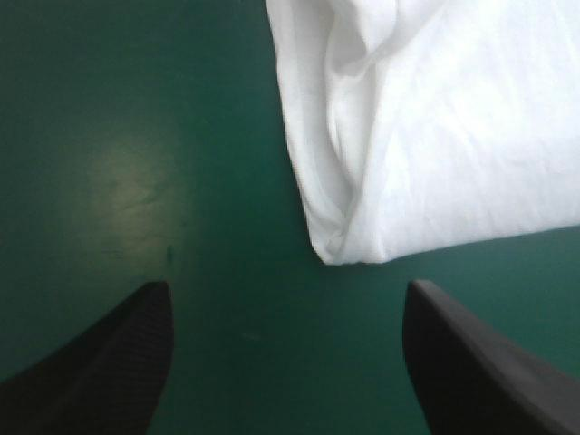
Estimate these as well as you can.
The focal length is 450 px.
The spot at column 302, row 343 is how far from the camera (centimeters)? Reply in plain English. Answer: The camera is separated from the spot at column 302, row 343 by 19.7 cm.
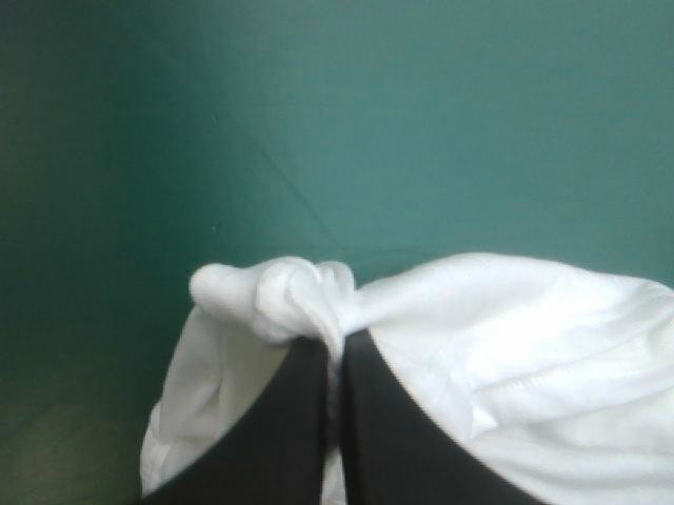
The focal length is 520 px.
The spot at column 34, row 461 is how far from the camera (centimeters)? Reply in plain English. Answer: The camera is separated from the spot at column 34, row 461 by 18.7 cm.
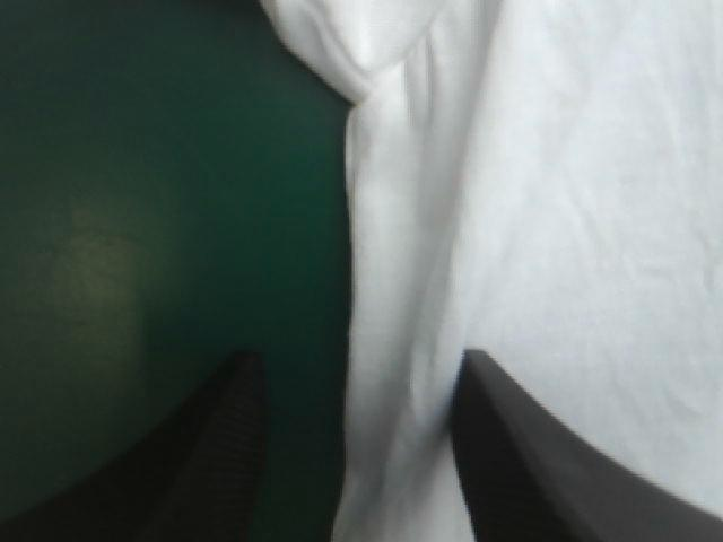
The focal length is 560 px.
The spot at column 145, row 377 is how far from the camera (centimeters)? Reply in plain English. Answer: The camera is separated from the spot at column 145, row 377 by 12.1 cm.
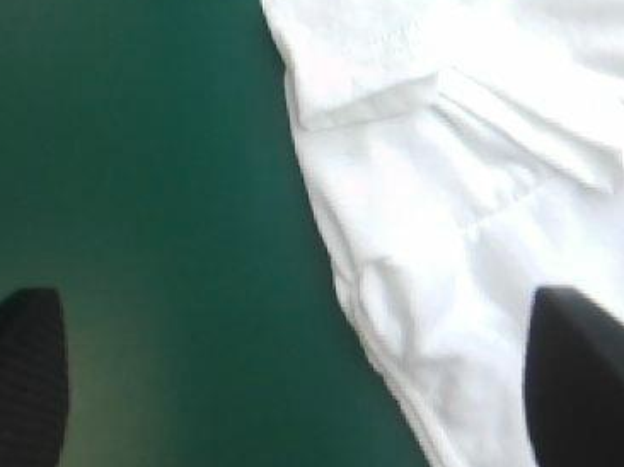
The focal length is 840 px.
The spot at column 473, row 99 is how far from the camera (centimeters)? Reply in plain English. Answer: The camera is separated from the spot at column 473, row 99 by 29.7 cm.
